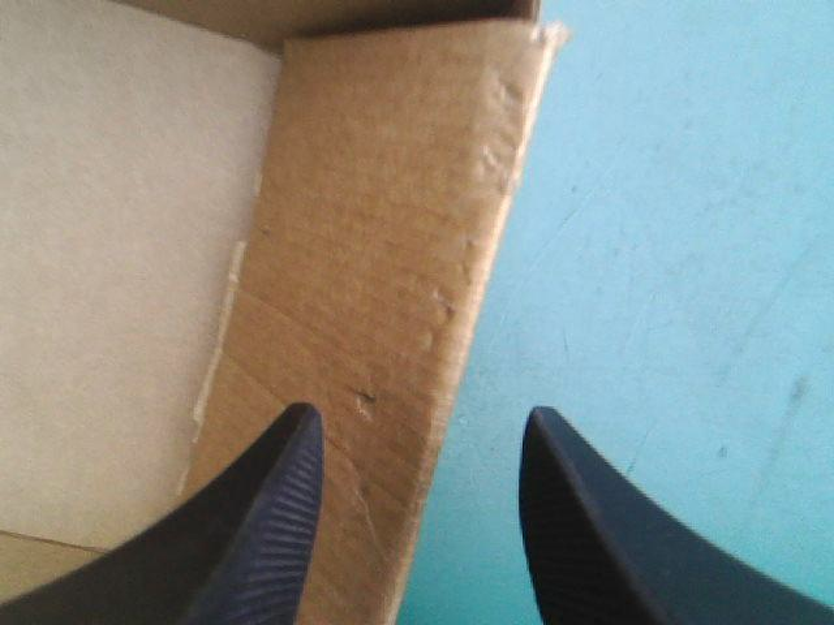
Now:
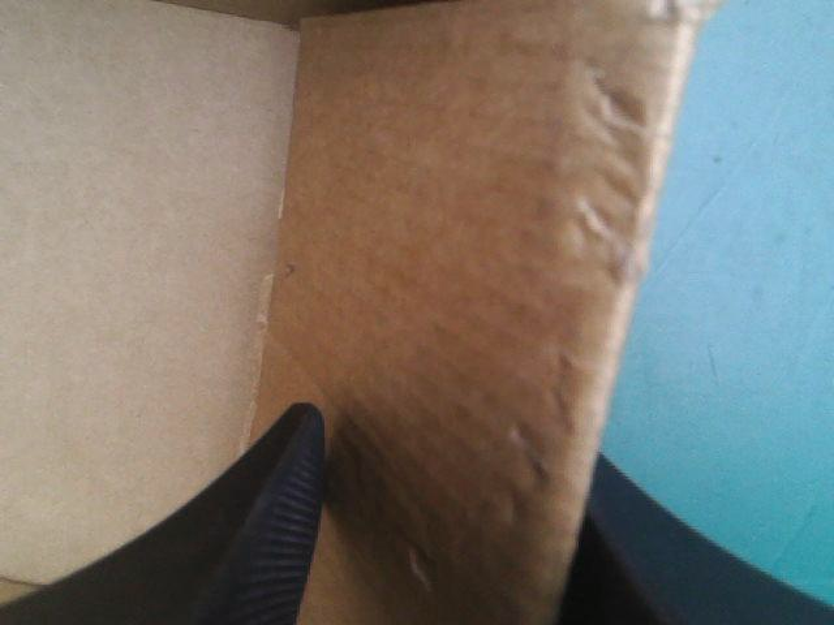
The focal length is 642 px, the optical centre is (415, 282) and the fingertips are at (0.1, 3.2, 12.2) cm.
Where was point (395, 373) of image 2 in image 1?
[353, 282]
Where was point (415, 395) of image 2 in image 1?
[368, 292]
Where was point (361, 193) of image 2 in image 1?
[333, 164]
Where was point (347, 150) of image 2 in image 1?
[323, 135]
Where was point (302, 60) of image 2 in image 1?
[284, 71]
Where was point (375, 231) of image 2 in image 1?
[344, 188]
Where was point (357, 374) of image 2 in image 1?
[322, 293]
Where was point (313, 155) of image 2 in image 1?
[292, 143]
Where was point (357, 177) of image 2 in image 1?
[331, 154]
